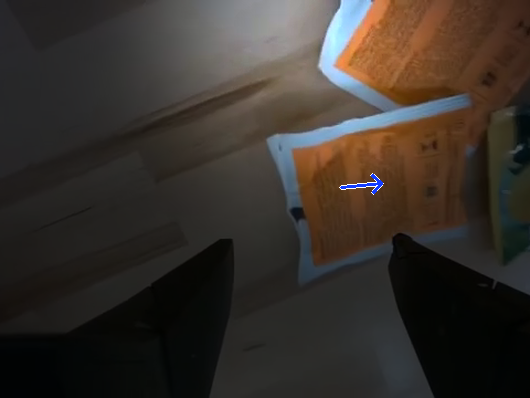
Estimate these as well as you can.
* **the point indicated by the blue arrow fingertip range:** 5.1 centimeters.
